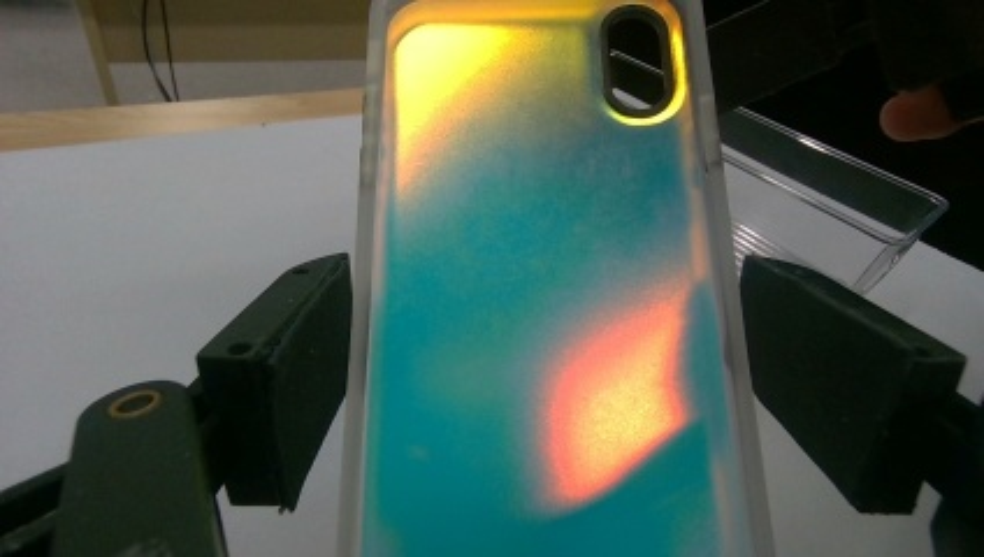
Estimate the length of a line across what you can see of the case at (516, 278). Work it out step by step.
True span: about 6.5 cm
Edges: (356, 278), (736, 278)
Span in pixels = 736 - 356 = 380 px
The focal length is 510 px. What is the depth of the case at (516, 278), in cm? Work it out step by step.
Depth = focal length * true span / span in pixels = 510 * 6.5 / 380 = 8.7 cm
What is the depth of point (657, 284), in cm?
8.5
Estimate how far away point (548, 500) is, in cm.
7.8
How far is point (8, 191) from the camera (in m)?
0.25
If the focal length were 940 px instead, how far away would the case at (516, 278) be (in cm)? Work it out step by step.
Depth = focal length * true span / span in pixels = 940 * 6.5 / 380 = 16.1 cm
